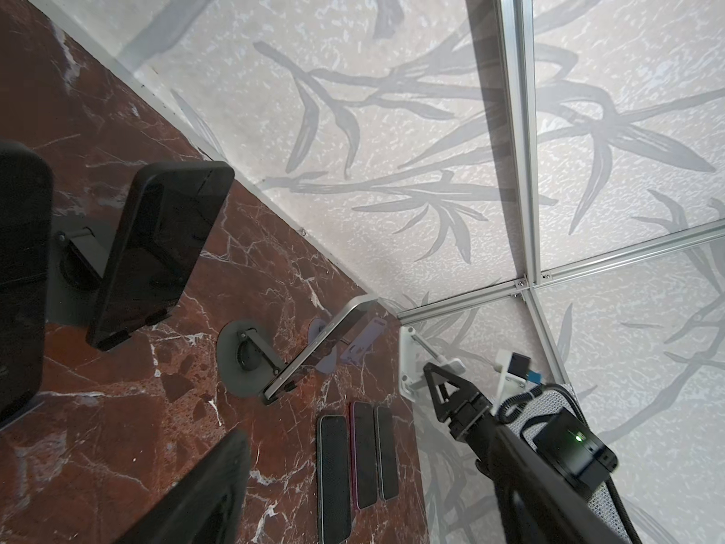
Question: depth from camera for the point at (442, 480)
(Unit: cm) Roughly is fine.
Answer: 75 centimeters.

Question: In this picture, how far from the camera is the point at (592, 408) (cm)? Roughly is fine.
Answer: 67 centimeters.

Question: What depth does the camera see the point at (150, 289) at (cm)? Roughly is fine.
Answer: 23 centimeters.

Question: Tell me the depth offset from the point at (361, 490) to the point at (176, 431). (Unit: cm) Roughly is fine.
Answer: -21 centimeters.

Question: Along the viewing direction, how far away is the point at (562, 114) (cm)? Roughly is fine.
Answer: 44 centimeters.

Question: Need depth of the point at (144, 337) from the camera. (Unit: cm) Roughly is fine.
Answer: 27 centimeters.

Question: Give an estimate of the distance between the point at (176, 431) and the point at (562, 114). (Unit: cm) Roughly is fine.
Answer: 60 centimeters.

